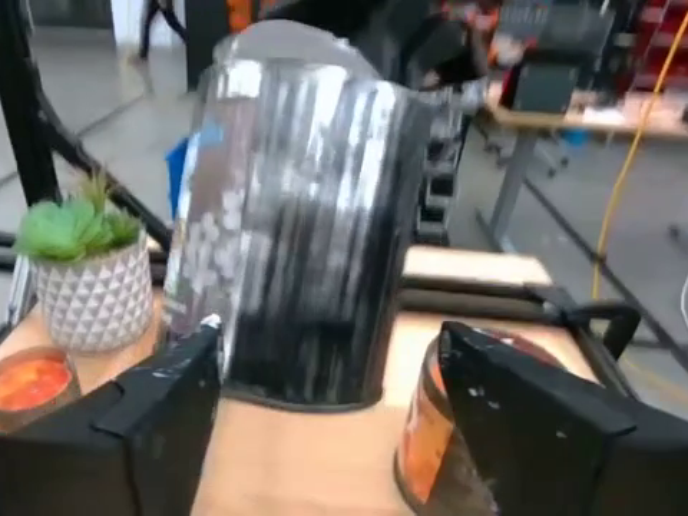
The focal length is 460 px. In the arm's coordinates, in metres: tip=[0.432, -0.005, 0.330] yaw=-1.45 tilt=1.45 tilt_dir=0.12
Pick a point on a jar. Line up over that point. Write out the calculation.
Jar: at (303, 215)
Going straight down, the gripper lands at: (322, 389)
Gap right in the image ≈ -0.007 m
Gap up in the image ≈ 0.018 m
Image right, in the arm's axes = (cos(yaw), sin(yaw)) = (cos(-1.45), sin(-1.45)) = (0.121, -0.993)
Image up, in the arm's axes = (-sin(yaw), cos(yaw)) = (0.993, 0.121)
Move = gap right * image right + gap up * image up = -0.007 * (0.121, -0.993) + 0.018 * (0.993, 0.121) = (0.017, 0.009) m
New position = tip + move = (0.432, -0.005) + (0.017, 0.009) = (0.449, 0.004) m
Length of the move = sqrt(0.017^2 + 0.009^2) = 0.019 m
Lined up already (within 0.02 m)? 0.019 < 0.02, so yes
